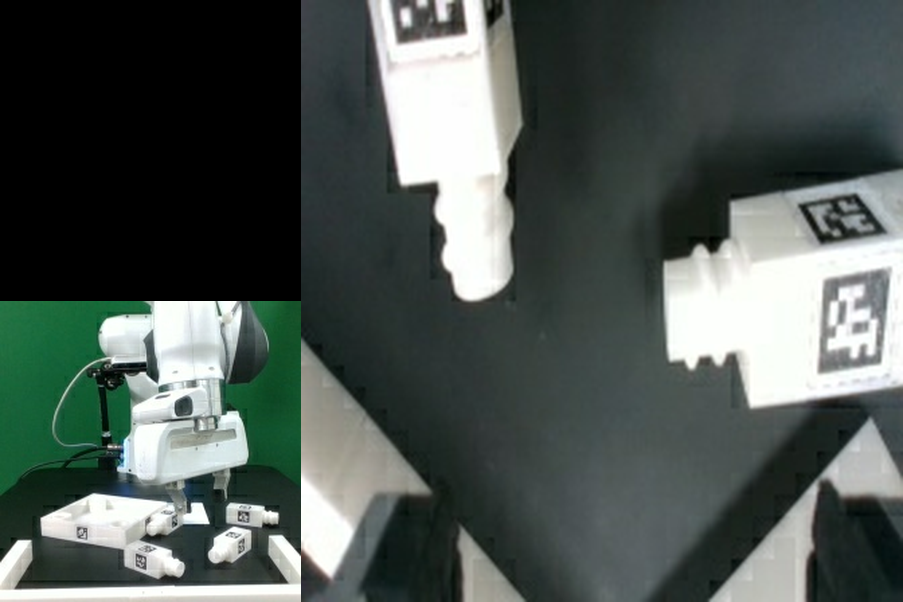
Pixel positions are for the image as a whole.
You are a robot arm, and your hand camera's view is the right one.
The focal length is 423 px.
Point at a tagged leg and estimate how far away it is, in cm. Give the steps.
Pixel: (450, 122)
Opposite edges: (393, 153), (512, 140)
Size in pixels = sqrt((512 - 393)**2 + (153 - 140)**2) = 120 px
Physical size ~ 3.3 cm
Distance = focal length * physical size / size in pixels = 423 * 3.3 / 120 = 11.6 cm
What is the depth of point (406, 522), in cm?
7.5
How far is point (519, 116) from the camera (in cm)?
14.0
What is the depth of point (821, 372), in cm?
13.8
